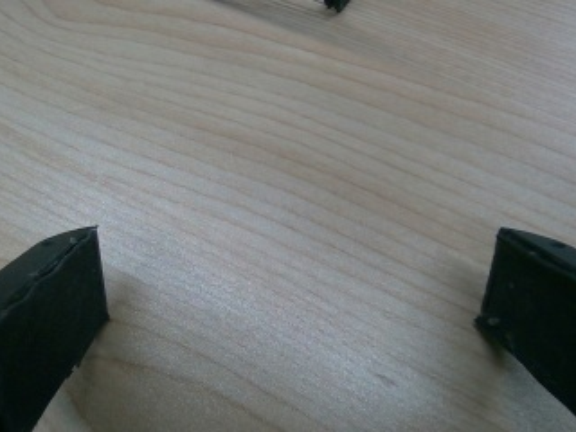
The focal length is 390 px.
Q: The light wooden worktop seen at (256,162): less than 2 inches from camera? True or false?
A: false
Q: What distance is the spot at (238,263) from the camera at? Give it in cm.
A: approx. 11.3 centimetres
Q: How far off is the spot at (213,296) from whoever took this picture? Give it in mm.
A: approx. 108 millimetres
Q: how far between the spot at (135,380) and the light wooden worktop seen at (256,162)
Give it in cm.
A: approx. 7.3 centimetres
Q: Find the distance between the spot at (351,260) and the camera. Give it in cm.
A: approx. 11.6 centimetres
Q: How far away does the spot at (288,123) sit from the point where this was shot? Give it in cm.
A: approx. 13.8 centimetres
